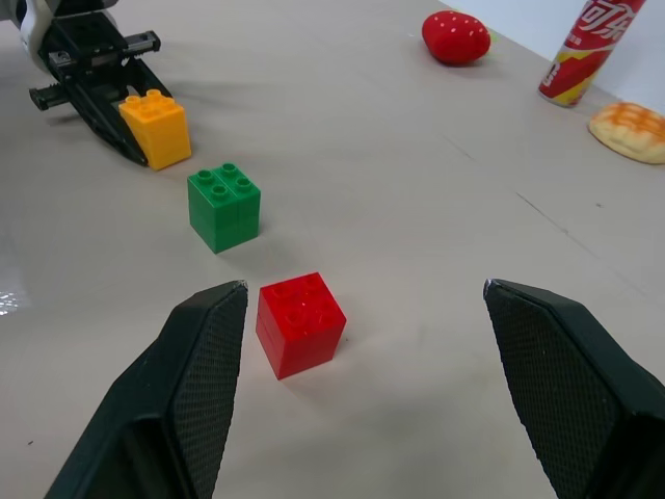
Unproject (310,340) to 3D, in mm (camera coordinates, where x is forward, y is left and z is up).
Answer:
(174, 8, -38)

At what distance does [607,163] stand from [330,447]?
1.369 feet

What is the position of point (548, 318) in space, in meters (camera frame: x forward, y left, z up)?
(0.075, -0.040, -0.012)

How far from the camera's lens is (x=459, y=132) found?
16.07 inches

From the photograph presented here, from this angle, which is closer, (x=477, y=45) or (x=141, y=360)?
(x=141, y=360)

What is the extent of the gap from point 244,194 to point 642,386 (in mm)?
197

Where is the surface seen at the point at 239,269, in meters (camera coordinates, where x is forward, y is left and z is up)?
(0.236, 0.051, -0.011)

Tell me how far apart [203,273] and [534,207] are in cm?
26.6

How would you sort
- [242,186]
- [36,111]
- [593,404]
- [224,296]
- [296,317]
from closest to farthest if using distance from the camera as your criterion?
1. [593,404]
2. [224,296]
3. [296,317]
4. [242,186]
5. [36,111]

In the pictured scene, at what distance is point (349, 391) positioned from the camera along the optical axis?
0.195m

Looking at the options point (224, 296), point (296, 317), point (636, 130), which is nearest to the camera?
point (224, 296)

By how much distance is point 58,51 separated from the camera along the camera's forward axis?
0.874ft

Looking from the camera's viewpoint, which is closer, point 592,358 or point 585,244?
point 592,358

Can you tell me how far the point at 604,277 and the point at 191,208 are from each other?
0.281 m

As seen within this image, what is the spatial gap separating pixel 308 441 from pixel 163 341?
0.415 feet

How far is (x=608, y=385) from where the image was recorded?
61mm

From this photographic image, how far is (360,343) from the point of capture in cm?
21.4

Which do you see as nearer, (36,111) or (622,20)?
(36,111)

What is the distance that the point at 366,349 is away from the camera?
212 millimetres

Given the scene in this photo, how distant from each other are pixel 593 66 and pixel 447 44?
0.177 m

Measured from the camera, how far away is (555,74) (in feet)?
1.696

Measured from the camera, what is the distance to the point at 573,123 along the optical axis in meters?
0.487

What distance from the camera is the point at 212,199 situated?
0.219 m
